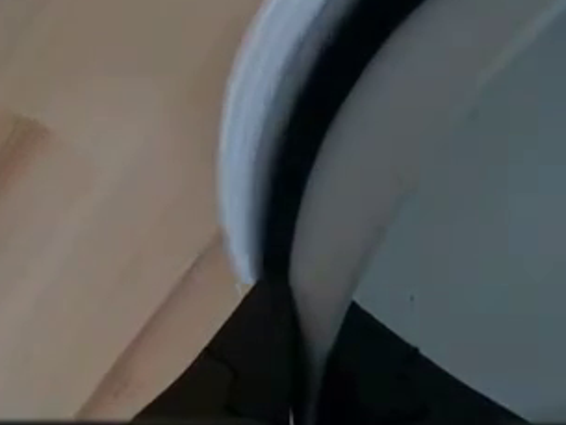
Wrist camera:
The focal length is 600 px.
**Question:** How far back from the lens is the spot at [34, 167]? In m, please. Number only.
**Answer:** 0.20

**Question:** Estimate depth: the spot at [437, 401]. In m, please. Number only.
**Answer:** 0.06

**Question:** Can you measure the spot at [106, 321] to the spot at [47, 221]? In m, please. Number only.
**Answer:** 0.05

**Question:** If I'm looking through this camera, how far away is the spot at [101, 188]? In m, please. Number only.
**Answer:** 0.21

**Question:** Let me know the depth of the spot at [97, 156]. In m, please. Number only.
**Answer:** 0.20

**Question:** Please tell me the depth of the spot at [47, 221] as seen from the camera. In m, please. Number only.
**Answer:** 0.21

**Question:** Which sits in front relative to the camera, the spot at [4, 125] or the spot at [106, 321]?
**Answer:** spot at [4, 125]

